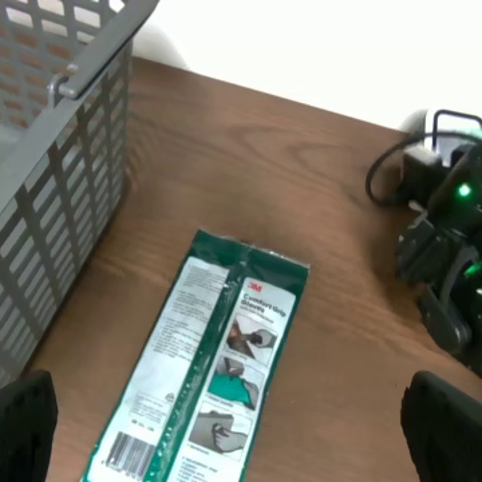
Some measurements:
What is the fingertip distance to the package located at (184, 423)?
A. 138 mm
B. 218 mm
C. 345 mm
Answer: C. 345 mm
